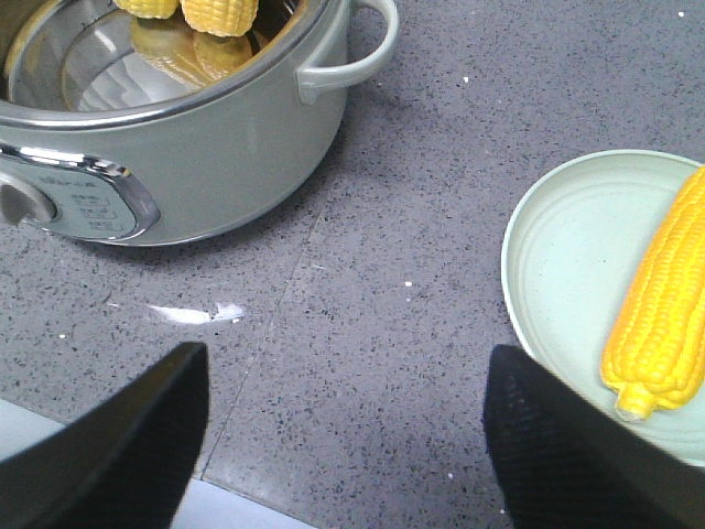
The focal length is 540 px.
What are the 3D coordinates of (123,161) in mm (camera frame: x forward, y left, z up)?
(253, 108, 40)

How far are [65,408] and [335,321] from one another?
16.2cm

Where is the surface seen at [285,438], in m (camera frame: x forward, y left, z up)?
(0.310, 0.040, -0.108)

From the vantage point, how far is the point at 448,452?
310mm

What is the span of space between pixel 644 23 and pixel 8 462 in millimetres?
536

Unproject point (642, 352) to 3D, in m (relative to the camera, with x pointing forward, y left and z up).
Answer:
(0.293, -0.152, -0.055)

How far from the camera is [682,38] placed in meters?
0.46

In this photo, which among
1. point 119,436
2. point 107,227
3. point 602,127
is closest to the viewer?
point 119,436

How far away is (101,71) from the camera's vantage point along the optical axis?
36.8 centimetres

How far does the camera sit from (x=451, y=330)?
34.1cm

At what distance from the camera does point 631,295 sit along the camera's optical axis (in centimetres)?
32.1

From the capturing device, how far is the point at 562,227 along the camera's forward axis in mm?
364

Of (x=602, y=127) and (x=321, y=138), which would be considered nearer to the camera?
(x=321, y=138)

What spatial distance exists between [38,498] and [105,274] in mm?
312

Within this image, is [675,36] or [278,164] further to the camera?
[675,36]

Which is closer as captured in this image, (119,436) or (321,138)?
(119,436)

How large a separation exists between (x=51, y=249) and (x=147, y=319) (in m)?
0.08

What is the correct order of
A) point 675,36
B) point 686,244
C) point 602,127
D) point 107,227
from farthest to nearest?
point 675,36 → point 602,127 → point 686,244 → point 107,227

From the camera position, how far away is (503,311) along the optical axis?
0.35 metres

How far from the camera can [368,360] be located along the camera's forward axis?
1.085ft

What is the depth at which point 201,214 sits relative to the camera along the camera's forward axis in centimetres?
30.3

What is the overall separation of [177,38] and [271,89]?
140 millimetres

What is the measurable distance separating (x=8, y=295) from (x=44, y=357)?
50 mm
